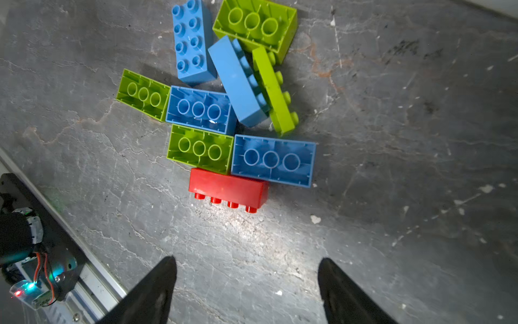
Which way do we move the blue brick at (274, 160) to line it up with the gripper, right or left in the photo?
Answer:
left
Should the gripper move down or up in the image to line up with the green brick at (285, 119)?
Answer:
up
Is my hand over to the left of the green brick at (285, 119)?
Answer:
Yes
